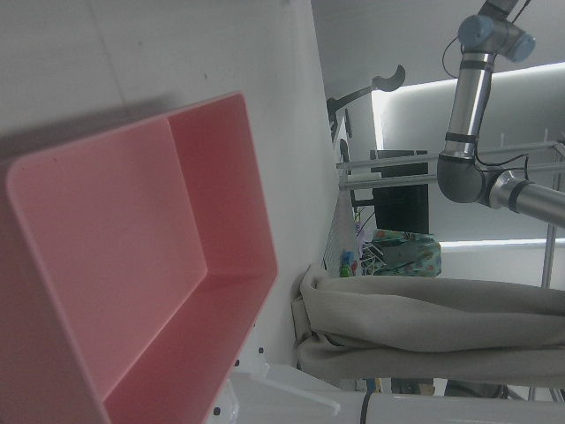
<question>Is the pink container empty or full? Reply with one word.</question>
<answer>Empty</answer>
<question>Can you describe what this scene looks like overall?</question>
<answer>The view is tilted and shows an open pink container on a pale surface in the foreground. Beyond it are a bunched-up length of beige cloth and a silver robot arm with blue-grey joints. Metal rails, bright strips of light and some colourful items can be seen in the background.</answer>
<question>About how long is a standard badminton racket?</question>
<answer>About 67 centimetres</answer>
<question>What's the depth to the point at <132, 266>? Answer in centimetres. Use a full sentence.</question>
<answer>Looking through the camera, the point at <132, 266> is about 40.2 centimeters away.</answer>
<question>What is the depth value of the surface at <317, 245>? Answer in centimetres. Use a full sentence.</question>
<answer>Along the camera's viewing axis, the surface at <317, 245> is 106.4 centimeters out.</answer>
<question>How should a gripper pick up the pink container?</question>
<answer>Pinch one of its thin side walls.</answer>
